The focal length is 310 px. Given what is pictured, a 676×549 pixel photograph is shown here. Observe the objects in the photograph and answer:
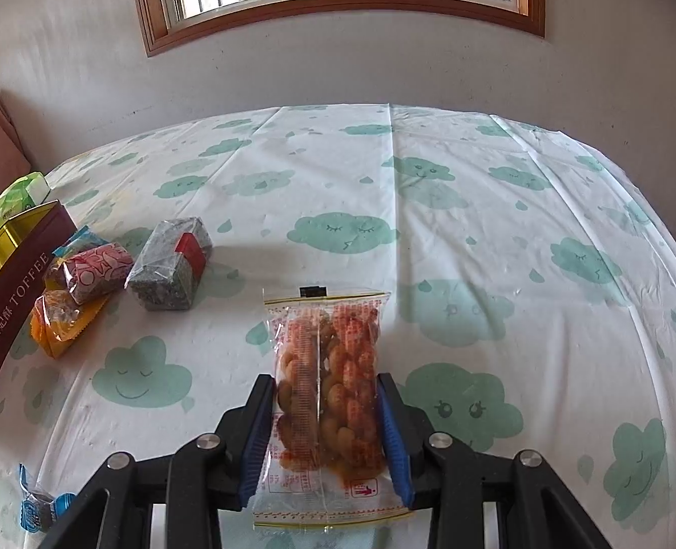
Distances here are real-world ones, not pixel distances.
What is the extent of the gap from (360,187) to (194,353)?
18.0cm

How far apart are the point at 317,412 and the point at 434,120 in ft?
1.383

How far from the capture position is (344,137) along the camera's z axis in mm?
339

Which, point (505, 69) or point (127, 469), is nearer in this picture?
point (127, 469)

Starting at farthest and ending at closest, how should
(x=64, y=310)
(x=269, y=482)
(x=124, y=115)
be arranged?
(x=124, y=115)
(x=64, y=310)
(x=269, y=482)

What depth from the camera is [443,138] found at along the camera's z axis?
33.2 centimetres

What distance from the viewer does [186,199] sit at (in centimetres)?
26.3

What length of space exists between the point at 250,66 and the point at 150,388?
3.986ft

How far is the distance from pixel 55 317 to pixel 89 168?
0.493 metres

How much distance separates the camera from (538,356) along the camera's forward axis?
131 mm

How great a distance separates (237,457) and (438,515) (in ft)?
0.172

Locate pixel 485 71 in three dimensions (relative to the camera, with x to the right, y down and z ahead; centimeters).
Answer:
(52.1, -72.1, 82.7)

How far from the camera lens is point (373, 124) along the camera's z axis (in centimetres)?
37.1

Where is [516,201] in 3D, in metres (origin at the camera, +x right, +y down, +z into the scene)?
(0.154, -0.066, 0.232)

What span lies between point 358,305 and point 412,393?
45 mm

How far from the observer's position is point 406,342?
0.143 meters

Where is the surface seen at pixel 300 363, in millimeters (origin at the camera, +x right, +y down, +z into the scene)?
(-14, 34, 115)

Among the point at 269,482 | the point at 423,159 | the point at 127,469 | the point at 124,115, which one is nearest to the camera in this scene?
the point at 127,469

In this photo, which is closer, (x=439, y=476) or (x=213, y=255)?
(x=439, y=476)

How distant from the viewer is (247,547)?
79 mm

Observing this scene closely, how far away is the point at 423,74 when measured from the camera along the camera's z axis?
0.893 metres

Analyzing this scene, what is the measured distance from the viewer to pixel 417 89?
938mm

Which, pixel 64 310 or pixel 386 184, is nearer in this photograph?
pixel 64 310
